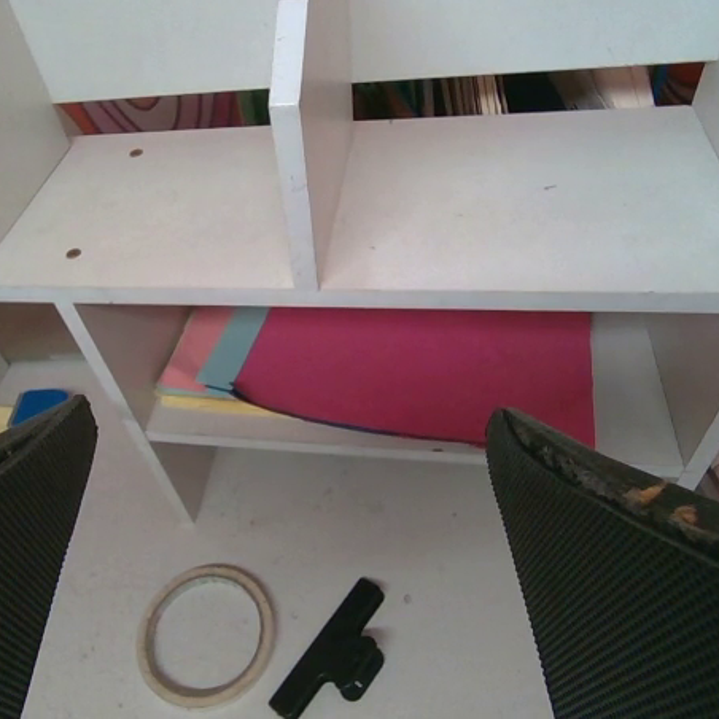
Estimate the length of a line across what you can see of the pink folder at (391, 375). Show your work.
Physical span: about 21.1 cm
Edges: (241, 372), (592, 380)
Apparent span = sqrt((592 - 241)^2 + (380 - 372)^2) = 351 px
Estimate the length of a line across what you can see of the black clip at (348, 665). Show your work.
Physical span: about 4.3 cm
Edges: (315, 640), (371, 682)
Apparent span = sqrt((371 - 315)^2 + (682 - 640)^2) = 70 px
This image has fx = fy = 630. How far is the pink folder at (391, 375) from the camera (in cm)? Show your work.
Depth = focal length * physical span / apparent span = 630 * 21.1 / 351 = 37.9 cm
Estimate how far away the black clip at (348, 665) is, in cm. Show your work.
Depth = focal length * physical span / apparent span = 630 * 4.3 / 70 = 38.7 cm
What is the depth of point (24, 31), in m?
0.35
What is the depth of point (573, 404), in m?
0.35
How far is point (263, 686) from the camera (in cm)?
40.1
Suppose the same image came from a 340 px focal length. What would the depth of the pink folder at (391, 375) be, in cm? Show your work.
Depth = focal length * physical span / apparent span = 340 * 21.1 / 351 = 20.4 cm
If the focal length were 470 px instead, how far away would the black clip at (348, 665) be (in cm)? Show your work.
Depth = focal length * physical span / apparent span = 470 * 4.3 / 70 = 28.9 cm
